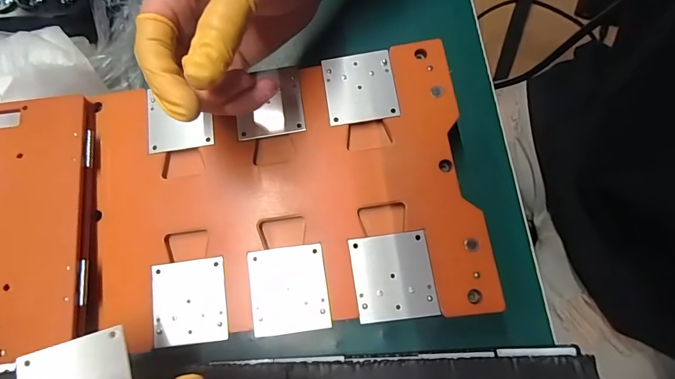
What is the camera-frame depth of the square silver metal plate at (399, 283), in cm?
22.1
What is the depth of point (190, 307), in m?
0.23
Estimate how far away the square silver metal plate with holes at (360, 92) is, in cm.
25.0
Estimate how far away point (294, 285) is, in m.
0.22
